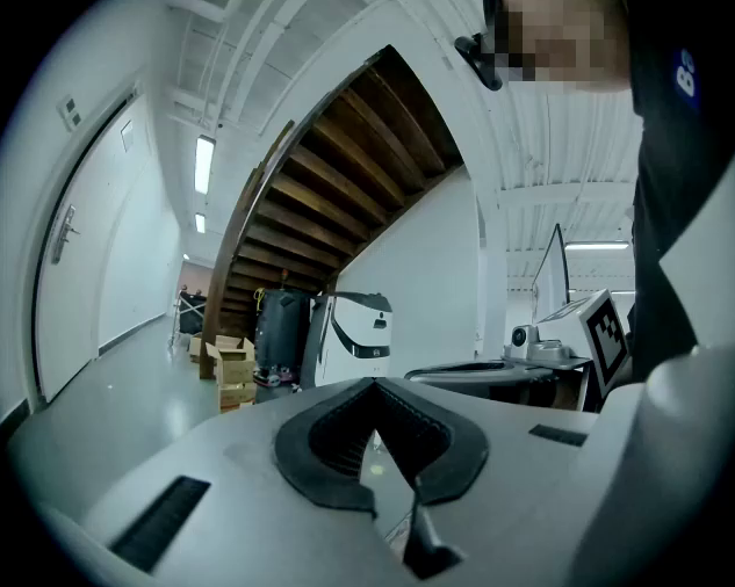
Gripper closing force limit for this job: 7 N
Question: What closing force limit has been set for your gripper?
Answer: 7 N

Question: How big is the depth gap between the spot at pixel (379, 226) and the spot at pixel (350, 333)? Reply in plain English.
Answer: From the viewpoint, the spot at pixel (379, 226) is farther than the spot at pixel (350, 333) by approximately 0.64 m.

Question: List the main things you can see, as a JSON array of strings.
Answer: ["wooden staircase", "white door", "cardboard boxes", "white and black machine", "ceiling lights", "black and white square marker", "person in dark clothing", "grey floor"]

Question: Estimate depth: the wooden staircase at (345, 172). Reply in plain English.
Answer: The wooden staircase at (345, 172) is at a depth of 1.37 m.

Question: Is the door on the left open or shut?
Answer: Shut

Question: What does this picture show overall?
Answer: A fisheye view of a white-walled indoor space with a wooden staircase, a door, cardboard boxes, white and black equipment, and a person in dark clothing at the right.

